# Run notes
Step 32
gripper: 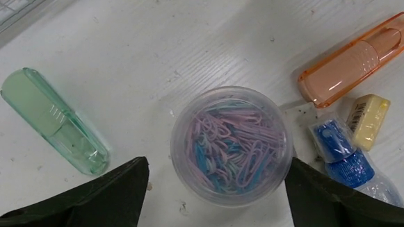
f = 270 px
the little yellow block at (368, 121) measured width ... 2.1cm
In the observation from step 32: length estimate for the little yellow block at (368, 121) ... 3.2cm
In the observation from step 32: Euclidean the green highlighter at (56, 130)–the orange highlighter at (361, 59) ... 19.9cm
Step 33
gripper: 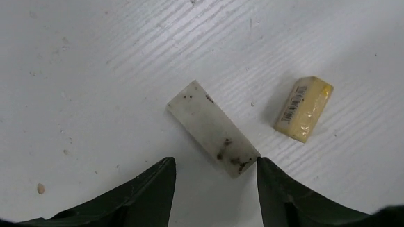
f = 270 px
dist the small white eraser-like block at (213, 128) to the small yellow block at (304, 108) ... 5.0cm
